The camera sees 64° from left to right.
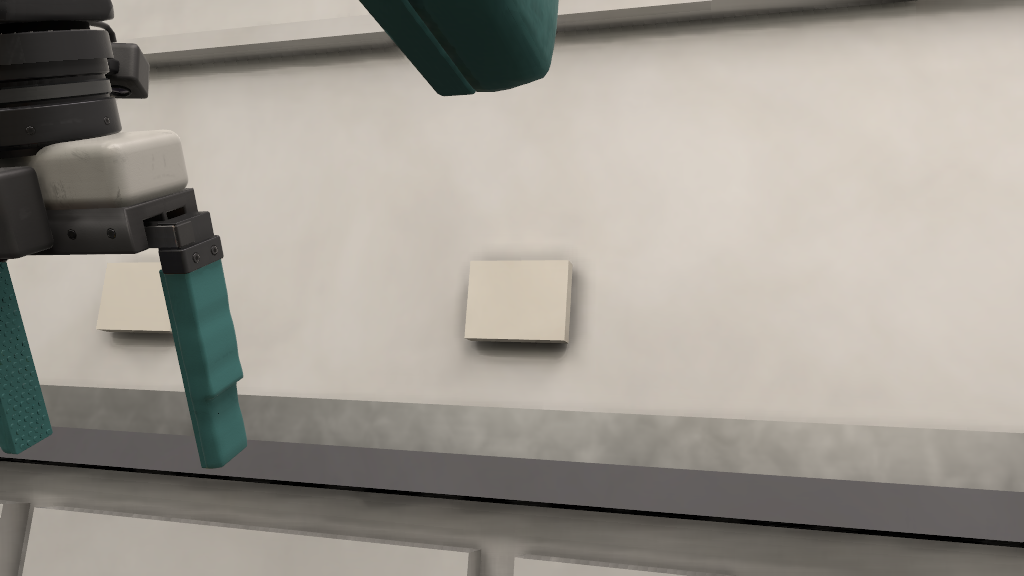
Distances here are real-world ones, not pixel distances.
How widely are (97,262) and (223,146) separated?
374 mm

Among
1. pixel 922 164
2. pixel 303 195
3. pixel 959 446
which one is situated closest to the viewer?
pixel 959 446

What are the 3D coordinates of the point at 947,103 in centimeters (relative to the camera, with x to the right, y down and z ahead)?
(70.9, -30.0, 133.5)

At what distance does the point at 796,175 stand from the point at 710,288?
239mm

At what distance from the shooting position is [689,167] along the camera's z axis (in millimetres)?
1435

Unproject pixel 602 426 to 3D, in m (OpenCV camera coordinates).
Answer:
(0.144, 0.220, 1.302)

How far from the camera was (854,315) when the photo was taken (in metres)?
1.31

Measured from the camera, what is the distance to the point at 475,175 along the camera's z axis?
1.55 metres

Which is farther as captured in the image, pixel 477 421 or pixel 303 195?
pixel 303 195

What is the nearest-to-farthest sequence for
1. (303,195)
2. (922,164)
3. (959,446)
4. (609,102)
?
1. (959,446)
2. (922,164)
3. (609,102)
4. (303,195)

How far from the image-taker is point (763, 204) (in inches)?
54.52

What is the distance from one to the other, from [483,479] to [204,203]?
101.9cm

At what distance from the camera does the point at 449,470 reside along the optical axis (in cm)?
102.5

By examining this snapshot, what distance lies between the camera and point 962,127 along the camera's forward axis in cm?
132.1

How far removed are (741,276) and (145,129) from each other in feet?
4.29

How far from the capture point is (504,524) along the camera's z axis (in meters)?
1.07

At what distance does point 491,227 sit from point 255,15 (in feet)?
2.48

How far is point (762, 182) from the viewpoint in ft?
4.57

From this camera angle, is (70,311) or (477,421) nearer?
(477,421)

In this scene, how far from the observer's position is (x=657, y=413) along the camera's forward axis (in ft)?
4.46

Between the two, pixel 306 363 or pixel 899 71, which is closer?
pixel 899 71

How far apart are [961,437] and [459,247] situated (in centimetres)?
86.9

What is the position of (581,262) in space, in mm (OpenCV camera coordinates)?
(123, -45, 1454)
